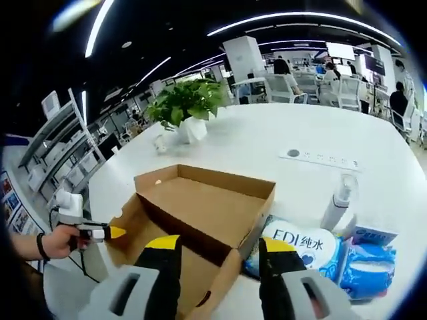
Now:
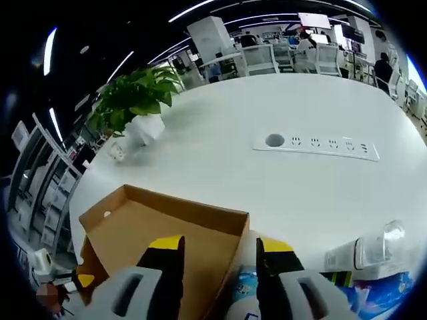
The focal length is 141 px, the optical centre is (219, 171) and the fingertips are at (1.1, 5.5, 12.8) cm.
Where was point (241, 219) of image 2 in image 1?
[270, 186]
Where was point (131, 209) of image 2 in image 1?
[178, 183]
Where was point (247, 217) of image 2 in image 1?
[274, 185]
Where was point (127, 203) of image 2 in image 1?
[176, 178]
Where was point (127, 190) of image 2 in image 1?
[179, 168]
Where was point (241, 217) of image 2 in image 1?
[269, 184]
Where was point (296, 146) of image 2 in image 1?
[307, 158]
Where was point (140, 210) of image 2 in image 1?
[185, 184]
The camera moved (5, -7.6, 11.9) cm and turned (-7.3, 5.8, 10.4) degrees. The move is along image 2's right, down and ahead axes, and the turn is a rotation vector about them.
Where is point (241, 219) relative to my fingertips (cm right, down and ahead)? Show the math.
Match in image 1: (270, 186)
Lens distortion: small
Corrected for the turn = (270, 186) rotated by (7.3, -5.8, -10.4) degrees = (255, 160)
Parallax in y = 160 - 219 = -59 px
Pixels from centre = 160 - 171 = -11 px
Depth = (focal length * move down - pixels from centre * move ahead) / parallax = (141 * (-7.6) - (-11) * 11.9) / (-59) = (-1071.6 - (-130.9)) / (-59) = -940.7 / (-59) = 15.9 cm
Right of the camera ~ 2.6 cm
Down from the camera ~ 5.6 cm
Offset = (right, down, depth) - fingertips = (2.6, 5.6, 15.9) - (1.1, 5.5, 12.8) = (1.5, 0.1, 3.1) cm
Between the fingers? no
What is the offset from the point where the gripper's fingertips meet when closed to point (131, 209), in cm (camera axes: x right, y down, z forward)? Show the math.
Match in image 1: (178, 183)
Lens distortion: too large to triangulate
Estimated depth ~ 24.9 cm
Right of the camera ~ -18.7 cm
Down from the camera ~ 8.1 cm
Offset = (right, down, depth) - fingertips = (-18.7, 8.1, 24.9) - (1.1, 5.5, 12.8) = (-19.8, 2.6, 12.1) cm
Between the fingers? no
